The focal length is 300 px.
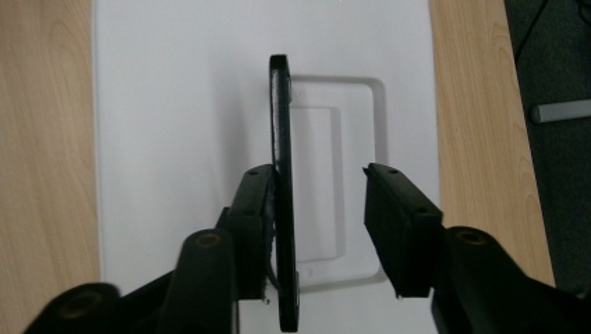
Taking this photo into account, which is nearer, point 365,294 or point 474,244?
point 474,244

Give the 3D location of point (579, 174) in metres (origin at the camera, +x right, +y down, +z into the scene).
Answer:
(1.162, 0.033, 1.231)

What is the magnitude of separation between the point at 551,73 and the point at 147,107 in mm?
1625

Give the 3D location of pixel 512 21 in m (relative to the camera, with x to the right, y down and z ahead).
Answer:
(0.879, -0.589, 1.217)

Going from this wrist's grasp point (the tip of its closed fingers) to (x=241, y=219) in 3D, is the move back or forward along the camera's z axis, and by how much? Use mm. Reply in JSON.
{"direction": "back", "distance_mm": 41}

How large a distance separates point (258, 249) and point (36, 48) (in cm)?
29.9

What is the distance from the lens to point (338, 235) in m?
0.163

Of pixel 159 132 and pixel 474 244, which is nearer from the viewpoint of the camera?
pixel 474 244

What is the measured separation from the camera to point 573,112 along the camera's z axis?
1178 mm

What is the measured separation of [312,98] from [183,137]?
2.69 inches

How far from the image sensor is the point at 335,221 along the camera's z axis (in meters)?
0.162

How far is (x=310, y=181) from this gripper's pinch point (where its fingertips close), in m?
0.047

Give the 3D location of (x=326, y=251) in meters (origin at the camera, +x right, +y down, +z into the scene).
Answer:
(0.017, 0.045, 0.161)

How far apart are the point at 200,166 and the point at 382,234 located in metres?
0.093

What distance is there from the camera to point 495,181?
0.355m

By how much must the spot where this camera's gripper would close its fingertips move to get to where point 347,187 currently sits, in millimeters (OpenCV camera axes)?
(20, 5, 52)

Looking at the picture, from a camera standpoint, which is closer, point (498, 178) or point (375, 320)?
point (375, 320)

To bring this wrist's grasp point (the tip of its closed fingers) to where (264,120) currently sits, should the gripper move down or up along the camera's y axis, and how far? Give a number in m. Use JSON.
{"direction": "up", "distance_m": 0.030}

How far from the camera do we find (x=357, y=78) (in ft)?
0.539

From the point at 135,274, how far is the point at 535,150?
4.824 feet

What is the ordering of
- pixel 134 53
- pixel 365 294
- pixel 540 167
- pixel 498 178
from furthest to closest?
pixel 540 167
pixel 498 178
pixel 365 294
pixel 134 53

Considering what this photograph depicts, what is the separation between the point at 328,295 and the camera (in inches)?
6.14

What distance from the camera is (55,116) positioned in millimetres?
254

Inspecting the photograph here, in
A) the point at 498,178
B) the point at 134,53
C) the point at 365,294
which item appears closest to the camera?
the point at 134,53

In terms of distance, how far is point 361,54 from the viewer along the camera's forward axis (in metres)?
0.164

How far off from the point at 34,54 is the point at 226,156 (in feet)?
0.753

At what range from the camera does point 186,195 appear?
143mm
